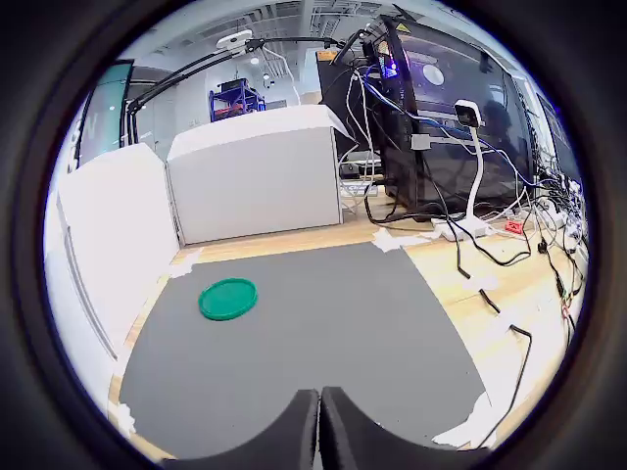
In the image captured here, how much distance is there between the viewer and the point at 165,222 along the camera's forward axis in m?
0.477

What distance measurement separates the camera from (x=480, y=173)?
425mm

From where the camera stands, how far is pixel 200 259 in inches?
18.73

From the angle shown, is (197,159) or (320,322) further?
(197,159)

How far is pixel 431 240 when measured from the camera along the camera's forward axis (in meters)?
0.434

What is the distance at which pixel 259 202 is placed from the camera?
51.8 cm

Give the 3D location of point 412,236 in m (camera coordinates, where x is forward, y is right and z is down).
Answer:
(0.454, 0.165, -0.011)

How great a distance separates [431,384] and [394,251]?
10.09 inches

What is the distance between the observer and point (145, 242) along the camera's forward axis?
15.44 inches

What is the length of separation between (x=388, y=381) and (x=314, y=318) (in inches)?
4.80

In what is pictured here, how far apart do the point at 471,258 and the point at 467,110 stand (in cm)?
26.1

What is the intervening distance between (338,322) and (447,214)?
0.257 meters

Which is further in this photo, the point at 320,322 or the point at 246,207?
the point at 246,207

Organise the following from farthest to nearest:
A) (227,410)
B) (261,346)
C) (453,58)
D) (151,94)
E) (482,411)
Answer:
(151,94) > (453,58) > (261,346) > (227,410) > (482,411)

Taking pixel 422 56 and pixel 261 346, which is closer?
pixel 261 346

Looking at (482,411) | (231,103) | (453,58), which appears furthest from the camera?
(231,103)

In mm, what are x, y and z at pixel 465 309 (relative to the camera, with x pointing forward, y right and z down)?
(263, 172, 77)

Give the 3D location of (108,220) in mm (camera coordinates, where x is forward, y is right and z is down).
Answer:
(272, -305, -32)

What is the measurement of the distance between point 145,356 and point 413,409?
0.301m

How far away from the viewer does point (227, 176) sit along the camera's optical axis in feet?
1.608

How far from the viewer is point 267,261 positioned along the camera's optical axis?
435 millimetres

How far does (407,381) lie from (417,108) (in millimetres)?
438

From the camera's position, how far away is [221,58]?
40.5 cm
